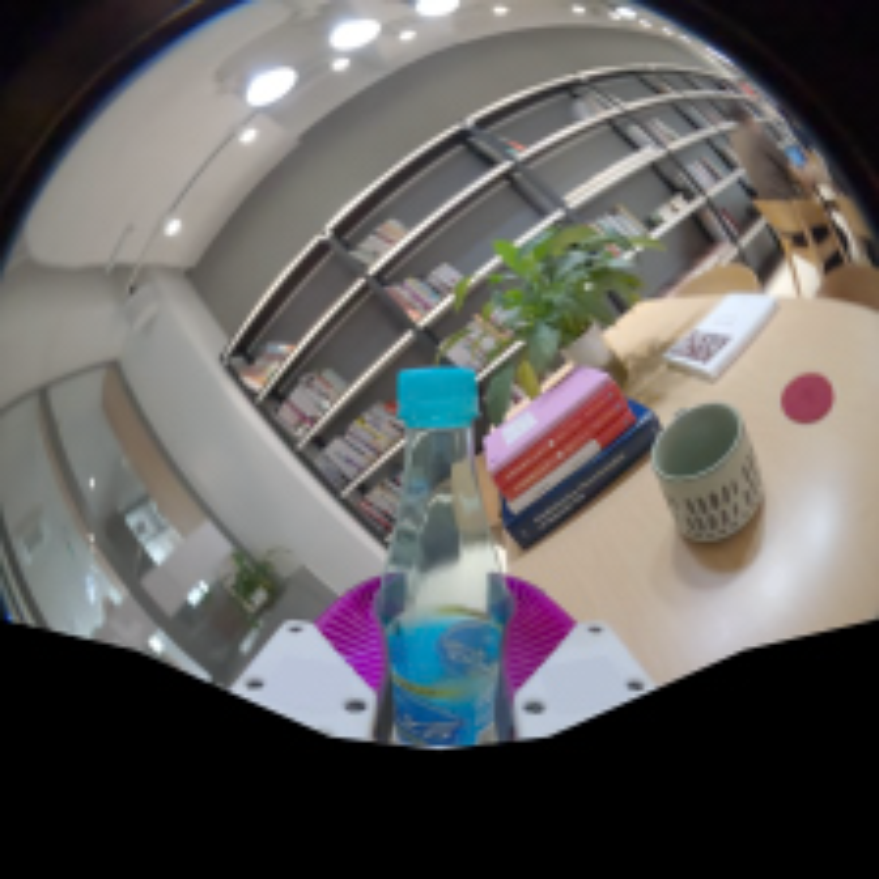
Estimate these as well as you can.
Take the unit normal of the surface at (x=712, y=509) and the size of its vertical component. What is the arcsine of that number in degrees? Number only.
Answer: 3
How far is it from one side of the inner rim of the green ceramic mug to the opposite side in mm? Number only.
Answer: 89
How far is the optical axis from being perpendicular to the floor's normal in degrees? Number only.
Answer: 10
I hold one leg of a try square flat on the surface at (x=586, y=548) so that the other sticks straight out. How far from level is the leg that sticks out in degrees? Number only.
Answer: 90
